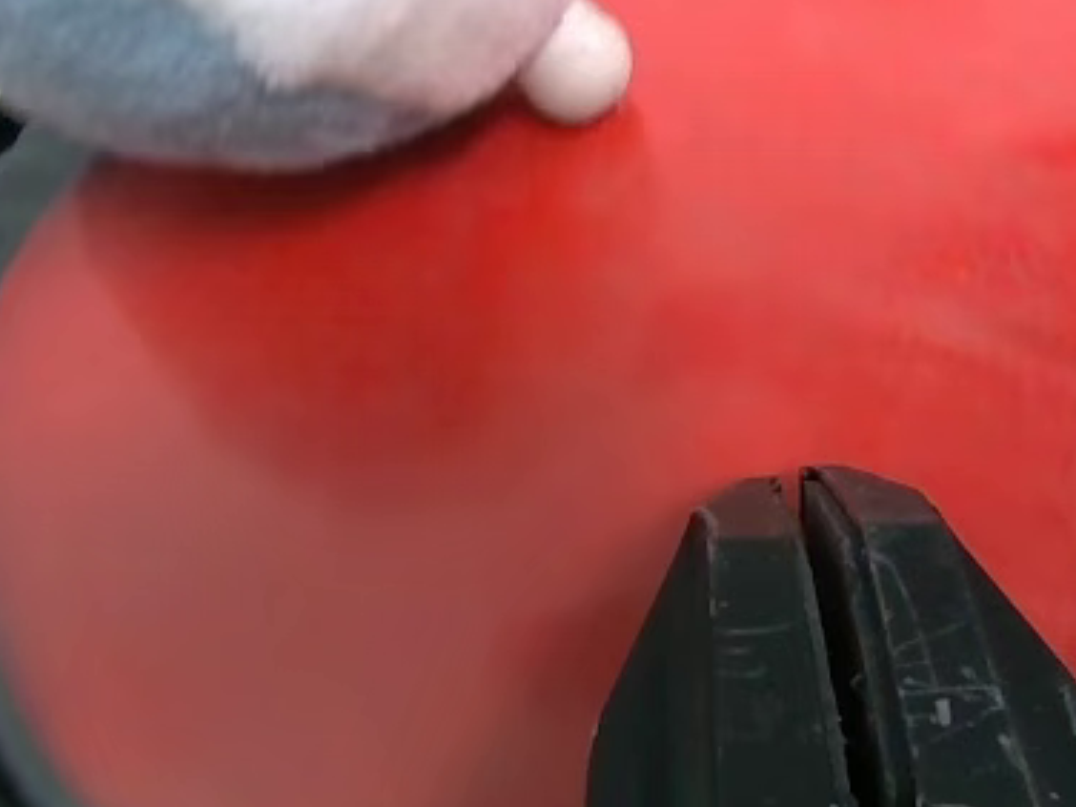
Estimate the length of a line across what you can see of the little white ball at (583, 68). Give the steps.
Physical span ≈ 1.4 cm
Edge pixels: (547, 118), (617, 24)
Apparent span = sqrt((617 - 547)^2 + (118 - 24)^2) = 117 px
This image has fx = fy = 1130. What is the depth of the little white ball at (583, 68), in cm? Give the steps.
Distance = focal length * physical span / apparent span = 1130 * 1.4 / 117 = 13.5 cm
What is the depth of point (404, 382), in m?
0.117
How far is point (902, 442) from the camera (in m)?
0.110
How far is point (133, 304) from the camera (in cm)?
12.2
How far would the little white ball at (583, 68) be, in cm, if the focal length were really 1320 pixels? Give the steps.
Distance = focal length * physical span / apparent span = 1320 * 1.4 / 117 = 15.8 cm
